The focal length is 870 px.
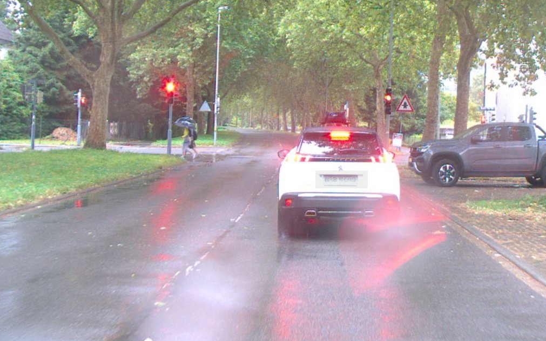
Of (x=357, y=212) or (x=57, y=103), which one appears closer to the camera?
(x=357, y=212)

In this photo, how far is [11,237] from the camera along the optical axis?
12.1 metres

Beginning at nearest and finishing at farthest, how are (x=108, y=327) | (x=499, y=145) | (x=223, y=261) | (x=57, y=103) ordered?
(x=108, y=327) < (x=223, y=261) < (x=499, y=145) < (x=57, y=103)

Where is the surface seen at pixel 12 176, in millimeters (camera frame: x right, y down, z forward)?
(-6097, 108, 21226)

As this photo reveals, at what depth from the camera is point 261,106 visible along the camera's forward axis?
11881 millimetres

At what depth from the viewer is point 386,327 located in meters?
11.8

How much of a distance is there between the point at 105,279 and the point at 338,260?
12.6 ft

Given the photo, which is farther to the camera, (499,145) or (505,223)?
(499,145)

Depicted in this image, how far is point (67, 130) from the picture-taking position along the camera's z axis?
6775 cm

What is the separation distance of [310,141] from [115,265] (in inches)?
133

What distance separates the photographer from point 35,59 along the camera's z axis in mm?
67732

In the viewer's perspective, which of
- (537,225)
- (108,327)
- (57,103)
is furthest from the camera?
(57,103)

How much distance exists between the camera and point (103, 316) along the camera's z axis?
7.20 m

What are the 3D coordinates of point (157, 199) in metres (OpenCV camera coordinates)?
(-2.41, 0.58, 18.71)

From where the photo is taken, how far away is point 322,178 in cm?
1193

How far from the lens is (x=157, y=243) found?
462 inches

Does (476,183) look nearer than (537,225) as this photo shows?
No

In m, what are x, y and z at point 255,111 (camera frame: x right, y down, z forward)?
(-0.24, -0.76, 11.91)

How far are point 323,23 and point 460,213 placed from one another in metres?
41.8

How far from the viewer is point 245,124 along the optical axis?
11959 mm

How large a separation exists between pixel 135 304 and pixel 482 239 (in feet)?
20.8

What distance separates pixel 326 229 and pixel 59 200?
8009 mm

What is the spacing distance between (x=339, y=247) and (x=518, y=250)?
2.37 meters
